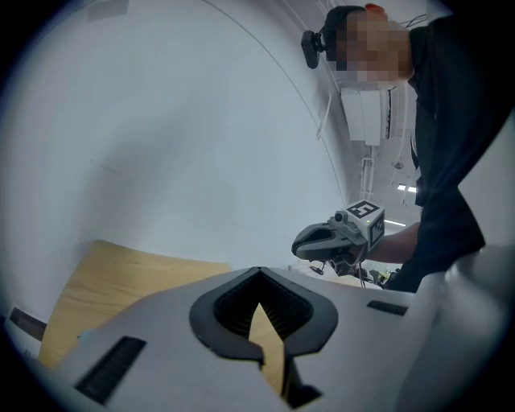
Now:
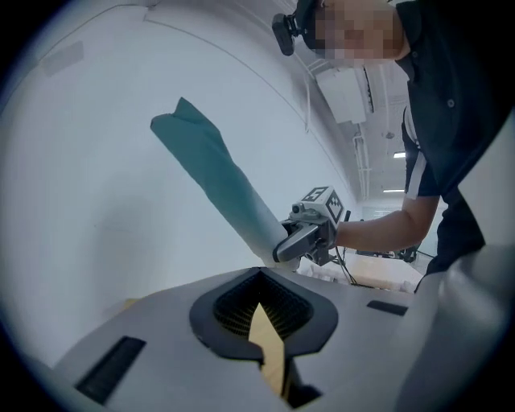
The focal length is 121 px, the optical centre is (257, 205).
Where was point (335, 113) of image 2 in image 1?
[351, 130]
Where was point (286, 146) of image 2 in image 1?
[293, 146]
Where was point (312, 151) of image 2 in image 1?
[318, 159]
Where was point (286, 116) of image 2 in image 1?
[300, 118]
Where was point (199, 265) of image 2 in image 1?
[177, 235]
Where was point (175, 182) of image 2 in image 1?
[175, 149]
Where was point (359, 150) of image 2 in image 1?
[365, 172]
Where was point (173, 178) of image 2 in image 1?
[174, 144]
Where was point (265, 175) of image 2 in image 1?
[265, 167]
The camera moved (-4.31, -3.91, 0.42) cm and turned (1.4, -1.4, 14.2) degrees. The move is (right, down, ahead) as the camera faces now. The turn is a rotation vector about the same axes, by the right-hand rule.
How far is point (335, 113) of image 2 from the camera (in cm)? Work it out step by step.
In image 1: (351, 130)
Lens distortion: too large to triangulate
Estimated depth ≈ 144.1 cm
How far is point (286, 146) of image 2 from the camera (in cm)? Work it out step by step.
In image 1: (293, 146)
Lens distortion: small
With the camera's turn undone = (293, 146) rotated by (-1.4, 1.4, -14.2) degrees = (281, 142)
Shift in x = 281 - 286 = -5 px, too small to triangulate
Estimated depth ≈ 85.2 cm
